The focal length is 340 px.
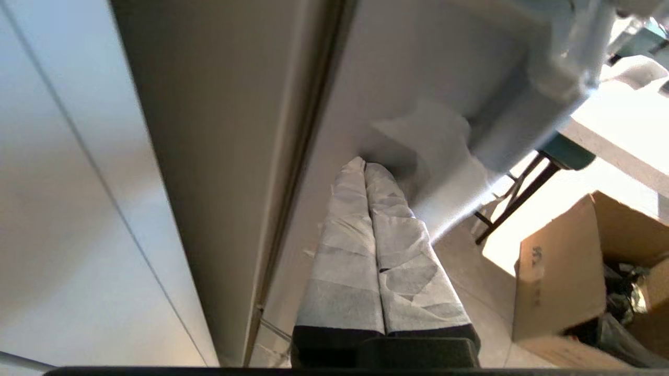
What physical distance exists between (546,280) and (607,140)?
81.1 centimetres

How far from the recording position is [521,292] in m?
1.33

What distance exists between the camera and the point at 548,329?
43.16 inches

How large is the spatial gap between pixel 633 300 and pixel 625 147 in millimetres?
1051

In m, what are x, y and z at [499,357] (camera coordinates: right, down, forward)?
(0.586, 0.584, 1.197)

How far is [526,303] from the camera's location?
1.26m

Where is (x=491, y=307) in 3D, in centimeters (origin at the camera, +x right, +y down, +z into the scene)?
(59.4, 43.6, 128.1)

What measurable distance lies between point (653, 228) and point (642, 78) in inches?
42.09

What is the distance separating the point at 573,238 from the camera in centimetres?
115.2

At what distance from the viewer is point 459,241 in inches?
54.94

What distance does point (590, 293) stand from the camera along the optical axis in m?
1.00

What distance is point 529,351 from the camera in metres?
1.23

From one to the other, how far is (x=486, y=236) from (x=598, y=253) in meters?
0.41

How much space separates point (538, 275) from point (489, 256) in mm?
181

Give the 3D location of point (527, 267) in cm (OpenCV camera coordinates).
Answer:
(77.2, 30.1, 135.1)

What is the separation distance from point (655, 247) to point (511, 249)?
0.50 metres

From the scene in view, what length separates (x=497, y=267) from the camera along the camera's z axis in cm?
136.7

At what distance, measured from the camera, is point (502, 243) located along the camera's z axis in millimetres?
1426
